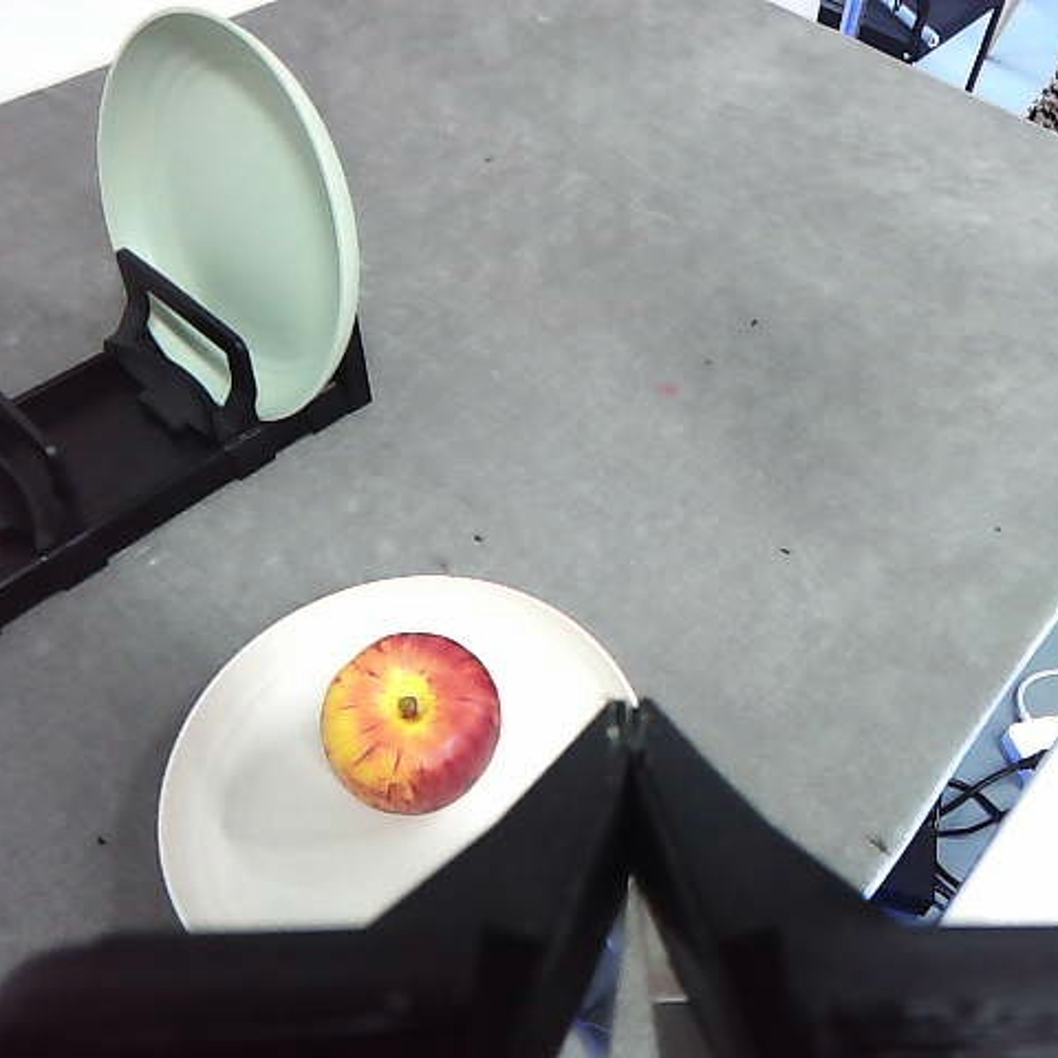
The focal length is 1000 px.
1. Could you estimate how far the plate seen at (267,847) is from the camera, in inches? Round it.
17 inches.
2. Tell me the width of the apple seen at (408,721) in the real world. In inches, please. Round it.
3 inches.
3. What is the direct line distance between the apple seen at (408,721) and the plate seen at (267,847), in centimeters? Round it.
8 centimeters.
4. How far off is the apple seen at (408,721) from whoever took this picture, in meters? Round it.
0.42 meters.
